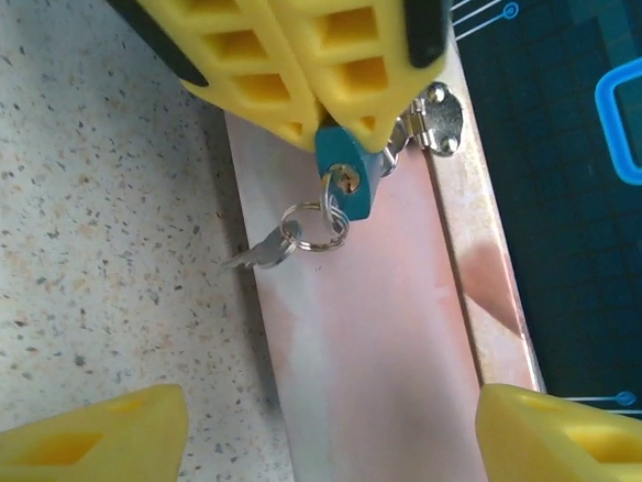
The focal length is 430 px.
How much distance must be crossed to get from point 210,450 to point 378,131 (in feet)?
0.510

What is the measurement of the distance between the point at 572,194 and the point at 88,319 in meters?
0.544

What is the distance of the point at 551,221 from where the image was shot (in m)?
0.543

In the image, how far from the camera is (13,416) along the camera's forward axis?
5.26 inches

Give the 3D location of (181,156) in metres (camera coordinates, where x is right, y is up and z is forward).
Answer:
(-0.066, 0.040, 0.205)

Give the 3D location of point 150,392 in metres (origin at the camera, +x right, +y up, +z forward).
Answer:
(-0.034, -0.030, 0.086)

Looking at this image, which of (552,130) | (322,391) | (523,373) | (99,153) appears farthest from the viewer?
(552,130)

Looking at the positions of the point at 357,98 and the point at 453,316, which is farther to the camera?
the point at 453,316

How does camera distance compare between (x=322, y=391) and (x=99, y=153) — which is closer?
(x=322, y=391)

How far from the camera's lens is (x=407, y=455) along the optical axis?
13.7cm

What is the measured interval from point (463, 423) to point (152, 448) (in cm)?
9.1

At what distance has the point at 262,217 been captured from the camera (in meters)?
0.165

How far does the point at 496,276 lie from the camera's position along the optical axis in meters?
0.126

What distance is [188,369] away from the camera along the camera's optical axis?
18.2cm

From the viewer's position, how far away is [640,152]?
1.558ft

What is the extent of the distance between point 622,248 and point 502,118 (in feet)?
0.698

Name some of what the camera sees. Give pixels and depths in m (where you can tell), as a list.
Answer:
- small teal padlock (343,184): 0.101 m
- split ring (317,225)
- thin grey key (257,250)

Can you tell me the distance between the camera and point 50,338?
0.479ft
